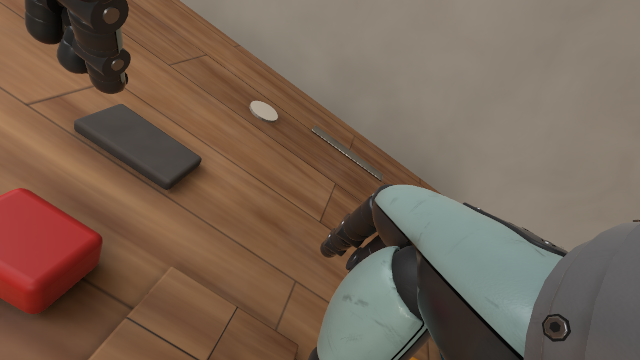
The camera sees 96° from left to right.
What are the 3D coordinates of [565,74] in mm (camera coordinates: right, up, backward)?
(1072, 461, -1267)

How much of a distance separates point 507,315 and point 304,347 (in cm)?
31.8

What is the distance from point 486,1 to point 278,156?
124.4cm

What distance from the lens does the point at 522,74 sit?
130.8 cm

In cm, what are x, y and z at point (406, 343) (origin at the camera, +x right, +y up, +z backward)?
(2.4, -4.6, -8.2)

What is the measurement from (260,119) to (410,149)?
1225 millimetres

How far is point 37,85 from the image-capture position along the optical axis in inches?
14.12

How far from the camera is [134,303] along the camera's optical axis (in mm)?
265

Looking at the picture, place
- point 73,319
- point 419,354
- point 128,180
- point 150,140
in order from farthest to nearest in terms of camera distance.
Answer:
point 419,354
point 150,140
point 128,180
point 73,319

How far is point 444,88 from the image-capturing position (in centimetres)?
142.1

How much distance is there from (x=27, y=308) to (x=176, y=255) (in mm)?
118

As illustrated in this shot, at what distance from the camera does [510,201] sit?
5.354ft

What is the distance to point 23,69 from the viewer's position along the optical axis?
1.190ft

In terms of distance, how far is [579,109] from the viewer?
132.0 centimetres

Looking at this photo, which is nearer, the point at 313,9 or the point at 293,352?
the point at 293,352

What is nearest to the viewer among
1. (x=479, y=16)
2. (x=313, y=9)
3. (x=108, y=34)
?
(x=108, y=34)

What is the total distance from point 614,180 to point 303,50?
5.527 feet

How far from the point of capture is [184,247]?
1.064 ft

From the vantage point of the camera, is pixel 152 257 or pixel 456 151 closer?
pixel 152 257

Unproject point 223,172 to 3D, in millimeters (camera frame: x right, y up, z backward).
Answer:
(-143, 11, -430)

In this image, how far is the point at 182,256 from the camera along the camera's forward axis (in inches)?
12.46

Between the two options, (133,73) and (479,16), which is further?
(479,16)

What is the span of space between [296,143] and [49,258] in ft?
1.40
